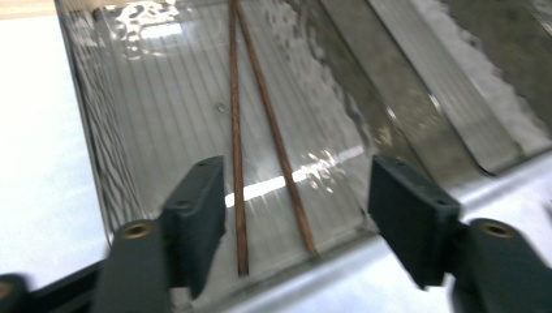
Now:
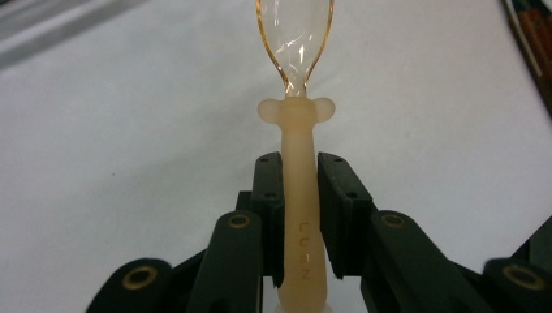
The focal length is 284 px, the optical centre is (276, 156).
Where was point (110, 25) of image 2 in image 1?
[327, 291]
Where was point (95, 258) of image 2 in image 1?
out of view
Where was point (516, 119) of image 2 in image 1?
out of view
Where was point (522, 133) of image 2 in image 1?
out of view
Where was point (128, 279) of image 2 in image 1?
on the gripper
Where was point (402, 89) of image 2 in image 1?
out of view
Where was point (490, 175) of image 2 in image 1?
out of view
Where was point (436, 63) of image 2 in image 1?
out of view
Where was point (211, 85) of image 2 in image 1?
out of view
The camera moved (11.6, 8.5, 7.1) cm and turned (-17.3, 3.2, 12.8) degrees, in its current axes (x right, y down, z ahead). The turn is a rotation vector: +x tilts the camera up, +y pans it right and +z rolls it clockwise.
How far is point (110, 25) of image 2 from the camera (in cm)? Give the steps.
Match in image 1: (327, 291)
Lens distortion: small
Corrected for the turn = (327, 291) rotated by (17.3, -3.2, -12.8) degrees = (324, 185)
Shift in x = 324 - 110 = 214 px
Pixels from centre = 324 - 276 = 48 px
Depth = (focal length × move right - pixels from centre × move ahead) / shift = (284 × 11.6 - 48 × 7.1) / 214 = (3294.4 - 340.8) / 214 = 2953.6 / 214 = 13.8 cm
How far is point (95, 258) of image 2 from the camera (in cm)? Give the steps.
Match in image 1: out of view, so can't triangulate
Estimated depth ≈ 11.9 cm
